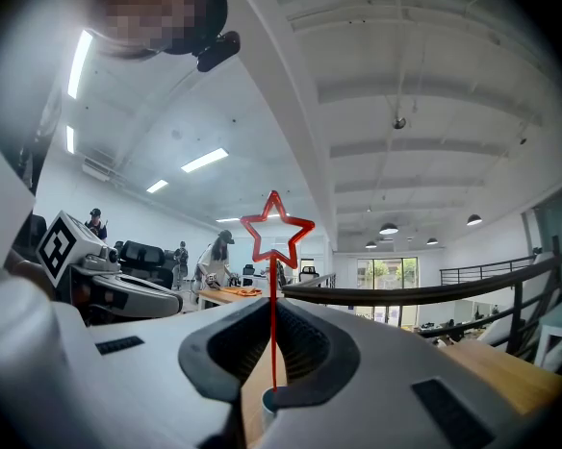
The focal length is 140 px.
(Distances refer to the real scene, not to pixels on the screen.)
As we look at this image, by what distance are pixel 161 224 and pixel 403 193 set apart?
9.519 meters

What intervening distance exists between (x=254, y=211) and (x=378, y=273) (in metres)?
6.769

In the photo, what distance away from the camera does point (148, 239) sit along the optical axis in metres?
4.678

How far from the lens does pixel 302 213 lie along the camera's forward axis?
6950 millimetres

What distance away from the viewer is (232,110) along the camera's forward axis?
227.6 centimetres

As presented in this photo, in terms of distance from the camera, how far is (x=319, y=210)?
268.6cm

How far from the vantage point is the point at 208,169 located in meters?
4.080

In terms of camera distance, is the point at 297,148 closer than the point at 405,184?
Yes

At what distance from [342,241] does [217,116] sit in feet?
23.627

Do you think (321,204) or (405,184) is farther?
(405,184)

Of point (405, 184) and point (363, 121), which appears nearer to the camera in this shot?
point (363, 121)

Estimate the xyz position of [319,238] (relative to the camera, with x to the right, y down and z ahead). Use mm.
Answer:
(1712, 630, 6271)

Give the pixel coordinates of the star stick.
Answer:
[273,300]

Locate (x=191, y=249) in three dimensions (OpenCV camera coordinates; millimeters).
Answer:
(-4295, 1197, 6315)

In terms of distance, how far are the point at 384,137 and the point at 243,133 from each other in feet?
10.136

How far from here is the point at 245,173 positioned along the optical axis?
14.117 feet

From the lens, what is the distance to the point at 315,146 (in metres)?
1.335

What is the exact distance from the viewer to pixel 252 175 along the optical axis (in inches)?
173.01
